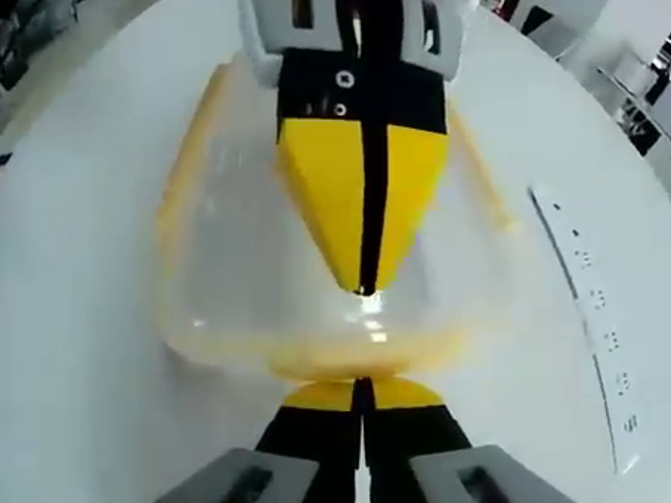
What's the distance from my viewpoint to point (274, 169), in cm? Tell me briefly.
Maybe 22.4 centimeters.
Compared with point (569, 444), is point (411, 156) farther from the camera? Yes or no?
No.
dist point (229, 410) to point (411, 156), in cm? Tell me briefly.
Somewhere around 14.4 centimeters.
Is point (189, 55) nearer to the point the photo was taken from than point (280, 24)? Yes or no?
No.
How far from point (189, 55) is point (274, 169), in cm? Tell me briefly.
Somewhere around 24.7 centimeters.
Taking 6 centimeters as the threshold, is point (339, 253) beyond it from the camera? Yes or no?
Yes.
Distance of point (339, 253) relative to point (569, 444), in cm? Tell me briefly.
Just about 22.1 centimeters.
